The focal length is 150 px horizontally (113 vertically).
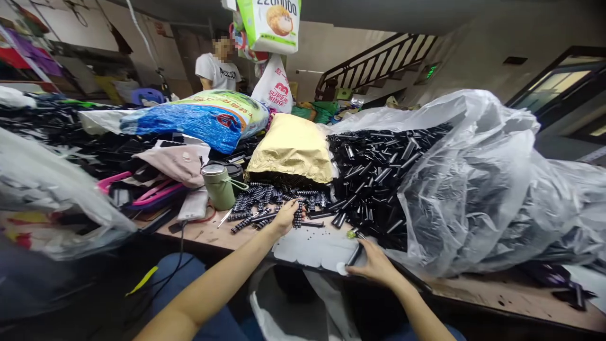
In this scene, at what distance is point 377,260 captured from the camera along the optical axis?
37.0 cm

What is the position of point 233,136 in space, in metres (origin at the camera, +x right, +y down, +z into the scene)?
(-0.306, -0.197, 0.681)

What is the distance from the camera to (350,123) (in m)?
1.044

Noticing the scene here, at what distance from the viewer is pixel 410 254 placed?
35.5 centimetres

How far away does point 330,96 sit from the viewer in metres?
2.939

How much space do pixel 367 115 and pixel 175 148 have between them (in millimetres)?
1012

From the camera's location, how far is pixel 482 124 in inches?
17.37

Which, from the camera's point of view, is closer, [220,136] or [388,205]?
[388,205]

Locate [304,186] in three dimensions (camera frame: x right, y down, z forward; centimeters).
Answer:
(2.1, 10.6, 64.0)

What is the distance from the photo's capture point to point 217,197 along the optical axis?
0.475m

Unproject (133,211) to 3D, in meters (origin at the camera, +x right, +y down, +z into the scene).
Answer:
(-0.544, 0.189, 0.484)

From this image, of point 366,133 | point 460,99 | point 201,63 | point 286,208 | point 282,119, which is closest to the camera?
point 286,208

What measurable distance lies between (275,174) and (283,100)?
2.922 feet

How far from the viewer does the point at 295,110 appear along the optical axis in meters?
2.396

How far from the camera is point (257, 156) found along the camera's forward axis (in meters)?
0.612

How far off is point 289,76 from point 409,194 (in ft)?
15.321

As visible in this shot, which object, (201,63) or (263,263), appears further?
(201,63)

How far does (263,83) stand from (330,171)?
1028 mm

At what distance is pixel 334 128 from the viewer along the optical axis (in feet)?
3.328

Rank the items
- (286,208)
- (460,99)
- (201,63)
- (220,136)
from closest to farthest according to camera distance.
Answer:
(286,208)
(460,99)
(220,136)
(201,63)

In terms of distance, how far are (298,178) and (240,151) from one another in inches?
14.33

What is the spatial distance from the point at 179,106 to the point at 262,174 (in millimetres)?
528

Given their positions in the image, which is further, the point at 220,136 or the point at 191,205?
the point at 220,136
